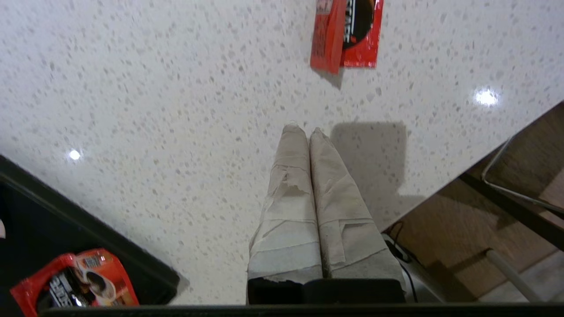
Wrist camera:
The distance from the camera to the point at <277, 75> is 17.2 centimeters.
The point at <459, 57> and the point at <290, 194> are 14.2 centimeters apart.
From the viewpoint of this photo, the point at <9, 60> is 17.5 centimeters away.
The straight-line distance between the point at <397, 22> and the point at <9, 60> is 23.6 centimeters.
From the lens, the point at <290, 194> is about 9.2 centimeters away.
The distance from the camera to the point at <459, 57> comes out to 16.4 centimeters.
